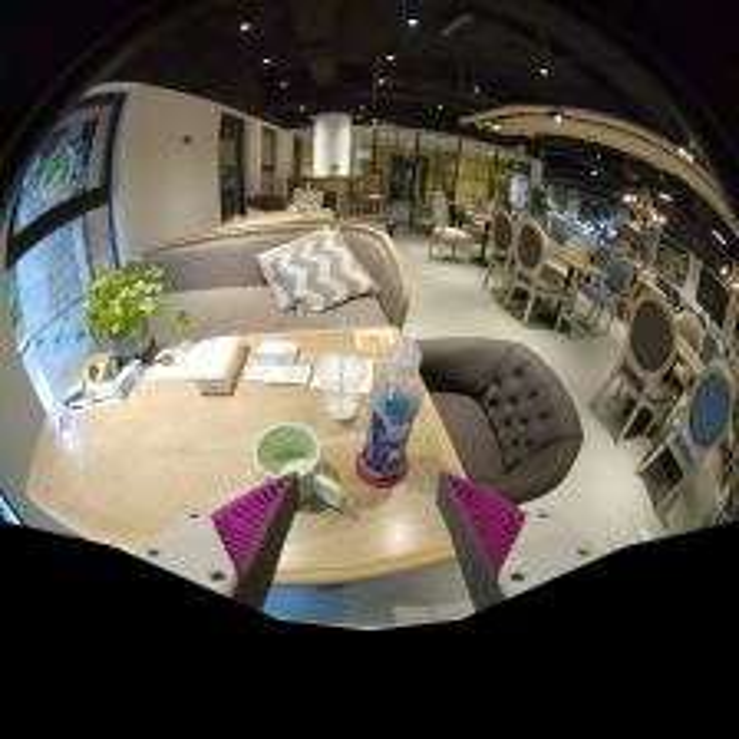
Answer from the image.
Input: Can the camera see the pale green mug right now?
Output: yep
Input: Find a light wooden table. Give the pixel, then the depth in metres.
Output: (x=166, y=470), 0.40 m
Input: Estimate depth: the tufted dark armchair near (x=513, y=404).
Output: 0.84 m
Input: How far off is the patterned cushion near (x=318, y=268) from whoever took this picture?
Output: 1.32 m
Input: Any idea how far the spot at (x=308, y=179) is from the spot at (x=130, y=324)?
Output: 4.27 m
